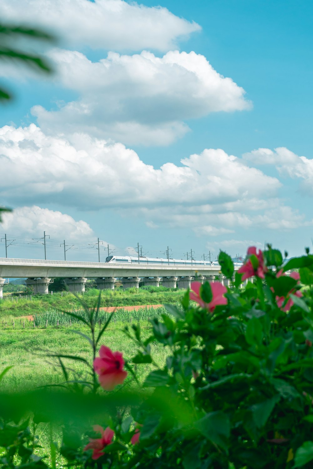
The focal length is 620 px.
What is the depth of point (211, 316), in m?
1.326
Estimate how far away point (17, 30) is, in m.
1.249
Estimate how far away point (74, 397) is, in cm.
122.7
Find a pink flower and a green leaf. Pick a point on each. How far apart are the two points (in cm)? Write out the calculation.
Pink flower: at (110, 368), depth ~ 132.7 cm
Green leaf: at (215, 427), depth ~ 127.8 cm
Offset across the image ~ 24.7 cm
Depth offset = 132.7 - 127.8 = 4.9 cm
Straight-line distance = sqrt(offset across the image**2 + depth offset**2) = sqrt(24.7**2 + 4.9**2) = 25.2 cm
